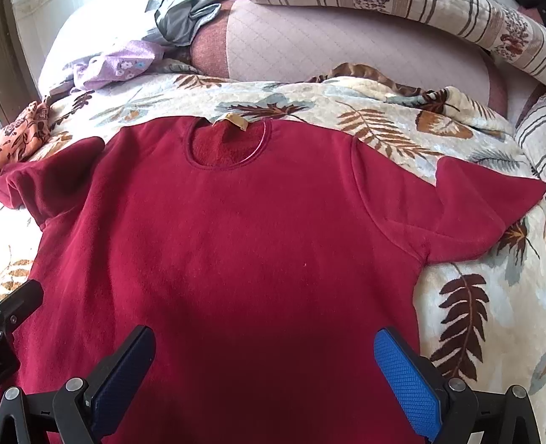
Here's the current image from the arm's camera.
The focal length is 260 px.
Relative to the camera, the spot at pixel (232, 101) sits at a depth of 40.3cm.
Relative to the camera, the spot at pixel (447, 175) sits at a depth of 22.5cm.
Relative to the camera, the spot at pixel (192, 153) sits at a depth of 28.6cm.
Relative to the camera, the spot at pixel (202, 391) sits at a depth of 12.8cm.
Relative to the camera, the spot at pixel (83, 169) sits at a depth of 25.3cm.
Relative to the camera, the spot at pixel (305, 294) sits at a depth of 17.6cm.
